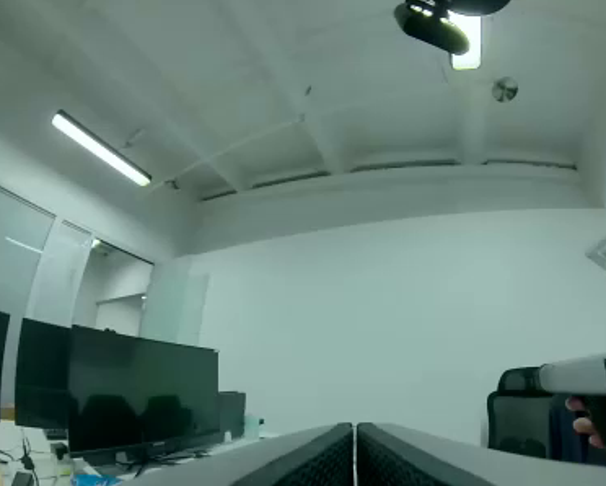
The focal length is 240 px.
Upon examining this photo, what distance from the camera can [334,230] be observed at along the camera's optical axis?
245.9 cm

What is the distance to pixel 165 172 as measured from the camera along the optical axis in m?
3.43

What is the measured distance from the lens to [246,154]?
10.777 feet

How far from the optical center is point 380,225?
2.25 m

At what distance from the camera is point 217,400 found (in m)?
0.91

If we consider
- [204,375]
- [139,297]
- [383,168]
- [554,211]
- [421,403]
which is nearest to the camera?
[204,375]

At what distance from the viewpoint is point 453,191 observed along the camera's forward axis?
2.28 m

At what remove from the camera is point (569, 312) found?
3.762ft

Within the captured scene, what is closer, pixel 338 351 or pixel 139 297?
pixel 338 351

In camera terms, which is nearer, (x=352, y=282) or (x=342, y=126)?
(x=352, y=282)

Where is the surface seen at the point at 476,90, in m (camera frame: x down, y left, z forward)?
(-1.374, -1.356, 1.675)

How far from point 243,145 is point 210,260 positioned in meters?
1.48

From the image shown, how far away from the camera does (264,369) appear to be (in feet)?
6.73

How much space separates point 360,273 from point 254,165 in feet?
7.34

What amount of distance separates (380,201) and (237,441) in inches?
97.52

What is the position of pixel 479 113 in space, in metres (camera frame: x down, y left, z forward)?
(-1.268, -1.505, 1.835)

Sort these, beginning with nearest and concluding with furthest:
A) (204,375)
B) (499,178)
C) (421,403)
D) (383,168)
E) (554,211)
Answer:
(204,375), (421,403), (554,211), (499,178), (383,168)

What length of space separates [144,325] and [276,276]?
1.85 m

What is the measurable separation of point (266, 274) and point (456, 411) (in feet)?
7.03

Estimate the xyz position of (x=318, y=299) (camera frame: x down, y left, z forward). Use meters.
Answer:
(0.497, -0.132, 2.151)

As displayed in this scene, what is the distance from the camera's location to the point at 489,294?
4.966ft

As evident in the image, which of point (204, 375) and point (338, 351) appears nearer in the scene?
point (204, 375)

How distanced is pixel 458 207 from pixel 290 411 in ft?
8.11
